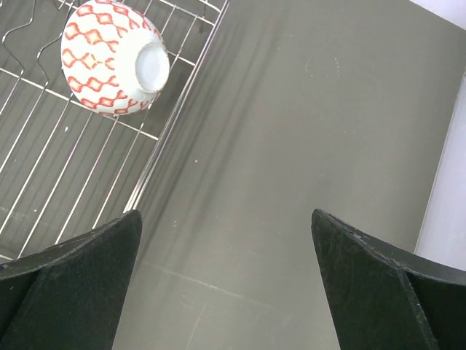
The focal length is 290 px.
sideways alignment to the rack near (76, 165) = Left by 19 centimeters
